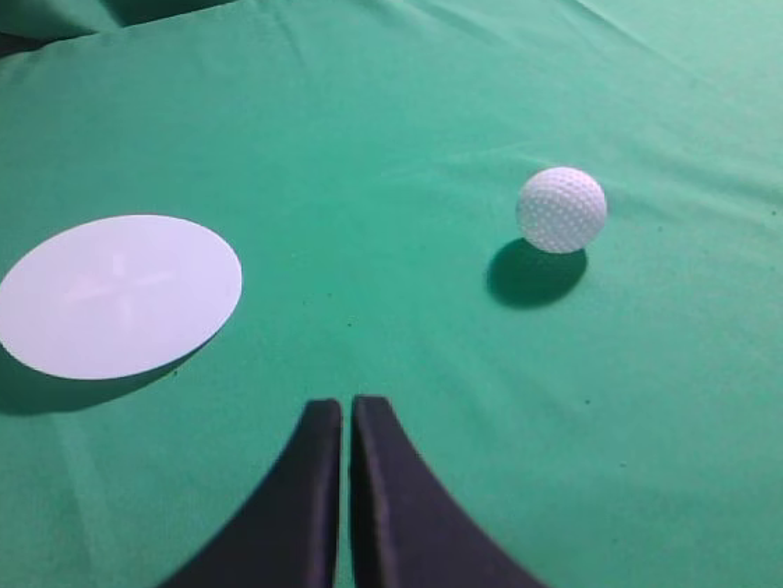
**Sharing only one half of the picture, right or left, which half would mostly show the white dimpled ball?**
Right

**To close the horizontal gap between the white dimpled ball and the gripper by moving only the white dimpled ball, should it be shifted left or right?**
Left

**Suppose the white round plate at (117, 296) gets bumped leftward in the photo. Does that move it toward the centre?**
No

